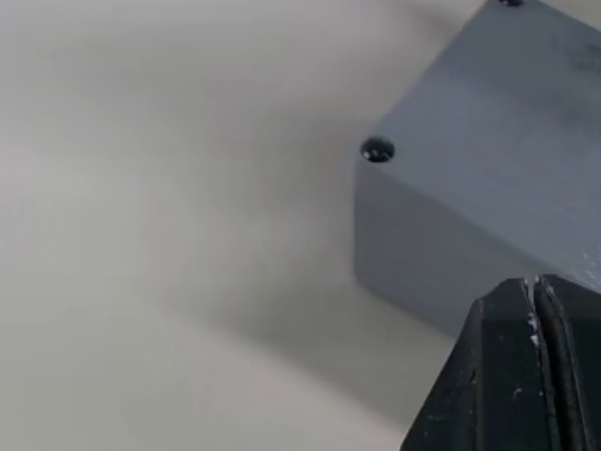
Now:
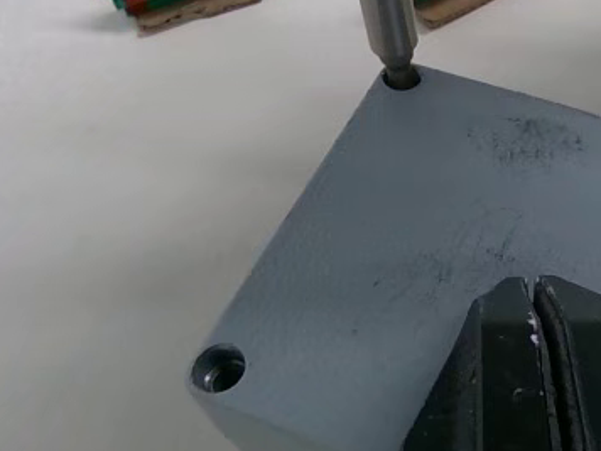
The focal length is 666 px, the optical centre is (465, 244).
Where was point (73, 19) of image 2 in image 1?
out of view
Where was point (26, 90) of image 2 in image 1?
out of view
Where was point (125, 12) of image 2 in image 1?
out of view
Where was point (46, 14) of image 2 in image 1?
out of view
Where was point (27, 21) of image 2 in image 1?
out of view
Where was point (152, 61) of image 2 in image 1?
out of view
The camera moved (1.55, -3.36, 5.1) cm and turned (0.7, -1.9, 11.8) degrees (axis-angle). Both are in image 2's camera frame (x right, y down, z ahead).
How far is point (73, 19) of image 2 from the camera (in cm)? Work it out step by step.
In image 1: out of view, so can't triangulate
Estimated depth ~ 22.6 cm
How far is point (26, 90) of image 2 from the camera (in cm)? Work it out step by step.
In image 1: out of view, so can't triangulate
Estimated depth ~ 20.7 cm
